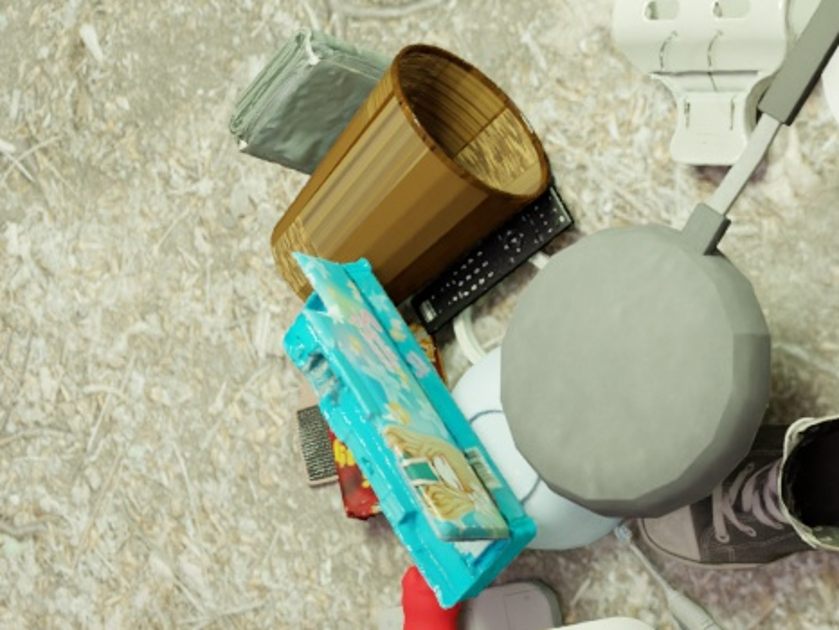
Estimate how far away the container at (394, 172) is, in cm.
114.2
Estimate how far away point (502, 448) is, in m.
1.07
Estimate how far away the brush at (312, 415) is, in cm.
125.0
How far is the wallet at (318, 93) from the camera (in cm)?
116.2
